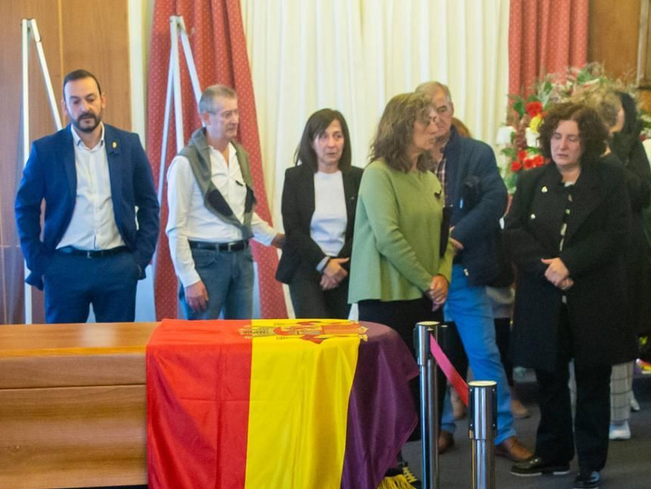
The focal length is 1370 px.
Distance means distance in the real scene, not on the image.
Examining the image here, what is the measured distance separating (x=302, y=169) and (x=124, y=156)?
720 millimetres

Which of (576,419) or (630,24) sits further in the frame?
(630,24)

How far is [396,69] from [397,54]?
8 cm

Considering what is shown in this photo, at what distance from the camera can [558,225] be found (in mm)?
5081

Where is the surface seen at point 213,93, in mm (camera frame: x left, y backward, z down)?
(446, -5485, -594)

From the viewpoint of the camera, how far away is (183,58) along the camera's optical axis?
7.69m

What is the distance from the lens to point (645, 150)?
6398 mm

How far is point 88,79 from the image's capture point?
17.8 feet

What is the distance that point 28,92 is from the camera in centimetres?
782

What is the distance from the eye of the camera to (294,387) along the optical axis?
2766 mm

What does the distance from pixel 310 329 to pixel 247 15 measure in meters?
5.15

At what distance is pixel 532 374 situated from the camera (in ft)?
23.8

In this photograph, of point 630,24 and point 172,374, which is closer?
point 172,374

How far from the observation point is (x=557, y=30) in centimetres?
798

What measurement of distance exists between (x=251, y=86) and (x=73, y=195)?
266 centimetres

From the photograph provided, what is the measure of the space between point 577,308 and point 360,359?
2373mm

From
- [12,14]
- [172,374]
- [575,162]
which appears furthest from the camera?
[12,14]

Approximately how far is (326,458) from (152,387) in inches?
15.1

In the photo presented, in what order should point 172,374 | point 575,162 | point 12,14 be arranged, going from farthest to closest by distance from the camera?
1. point 12,14
2. point 575,162
3. point 172,374

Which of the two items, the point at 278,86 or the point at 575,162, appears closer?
the point at 575,162

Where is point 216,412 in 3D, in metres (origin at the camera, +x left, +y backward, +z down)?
(0.22, -2.76, 0.34)

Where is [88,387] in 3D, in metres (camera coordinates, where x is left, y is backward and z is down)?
(0.48, -2.74, 0.29)

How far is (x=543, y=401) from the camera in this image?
17.3 feet
